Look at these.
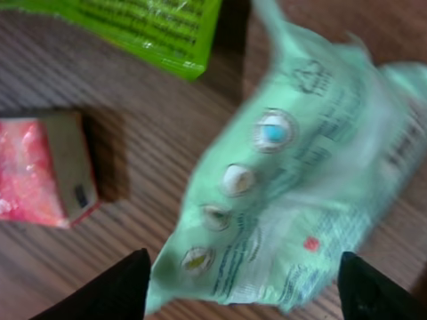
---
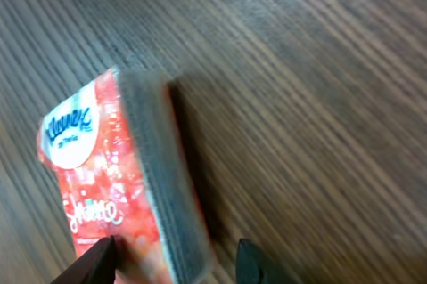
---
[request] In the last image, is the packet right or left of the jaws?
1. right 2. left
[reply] 2
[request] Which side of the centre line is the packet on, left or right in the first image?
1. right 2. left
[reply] 1
